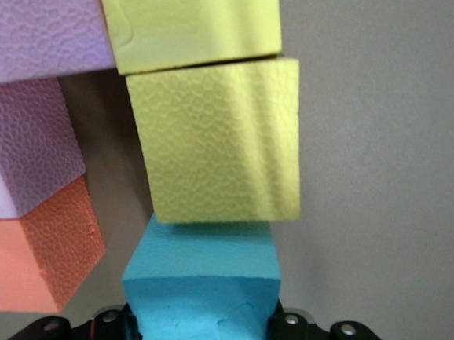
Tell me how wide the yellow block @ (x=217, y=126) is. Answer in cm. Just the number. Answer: 6
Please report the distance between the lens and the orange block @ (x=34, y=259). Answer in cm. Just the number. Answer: 15
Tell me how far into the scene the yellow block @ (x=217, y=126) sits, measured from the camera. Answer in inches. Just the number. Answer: 4
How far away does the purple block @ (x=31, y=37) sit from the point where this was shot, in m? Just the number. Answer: 0.10
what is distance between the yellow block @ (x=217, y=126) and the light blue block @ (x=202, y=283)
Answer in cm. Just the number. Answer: 6
